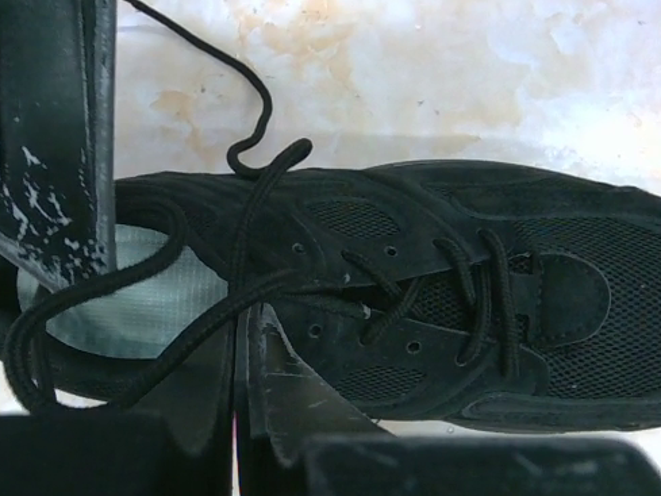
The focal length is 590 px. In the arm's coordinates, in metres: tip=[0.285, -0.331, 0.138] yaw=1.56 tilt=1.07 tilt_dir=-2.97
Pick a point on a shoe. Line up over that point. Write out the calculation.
Shoe: pixel (508, 298)
Spot straight below the gripper: (327, 329)
Offset right in the picture ≈ 0.067 m
Offset up in the picture ≈ 0.008 m
Picture right, in the arm's axes = (cos(yaw), sin(yaw)) = (cos(1.56), sin(1.56)) = (0.011, 1.000)
Picture up, in the arm's axes = (-sin(yaw), cos(yaw)) = (-1.000, 0.011)
Move = offset right * picture right + offset up * picture up = 0.067 * (0.011, 1.000) + 0.008 * (-1.000, 0.011) = (-0.007, 0.067) m
Goal = tip + move = (0.285, -0.331) + (-0.007, 0.067) = (0.278, -0.264) m
Length of the move = sqrt((-0.007)^2 + 0.067^2) = 0.067 m
Lined up before moving (within 0.02 m)? 0.067 >= 0.02, so no
